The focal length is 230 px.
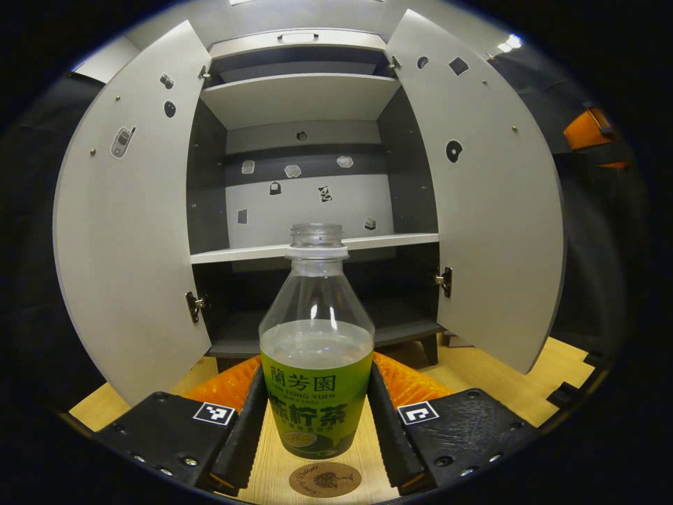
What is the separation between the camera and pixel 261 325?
112 millimetres

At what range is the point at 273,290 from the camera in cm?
60.4

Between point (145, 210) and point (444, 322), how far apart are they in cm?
52.9

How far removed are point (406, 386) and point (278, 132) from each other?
0.736 meters

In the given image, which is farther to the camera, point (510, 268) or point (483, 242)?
point (483, 242)

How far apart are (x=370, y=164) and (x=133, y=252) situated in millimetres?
649

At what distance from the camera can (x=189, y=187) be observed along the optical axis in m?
0.353

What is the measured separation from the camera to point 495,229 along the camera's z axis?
0.800 ft

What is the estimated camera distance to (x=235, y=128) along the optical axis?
0.565 metres

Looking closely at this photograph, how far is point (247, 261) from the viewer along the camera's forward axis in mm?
582

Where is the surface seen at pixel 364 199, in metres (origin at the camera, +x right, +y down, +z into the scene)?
(0.084, -0.180, 0.653)

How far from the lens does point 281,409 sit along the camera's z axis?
96 millimetres

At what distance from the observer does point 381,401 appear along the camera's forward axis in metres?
0.082

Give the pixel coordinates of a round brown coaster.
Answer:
(324, 480)

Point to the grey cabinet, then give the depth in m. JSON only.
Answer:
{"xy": [303, 98], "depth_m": 0.463}

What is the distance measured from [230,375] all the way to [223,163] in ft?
2.141

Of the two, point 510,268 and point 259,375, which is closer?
point 259,375

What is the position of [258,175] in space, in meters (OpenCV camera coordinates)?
(-0.227, -0.259, 0.597)

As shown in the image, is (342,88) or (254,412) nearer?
(254,412)

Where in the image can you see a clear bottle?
[316, 351]
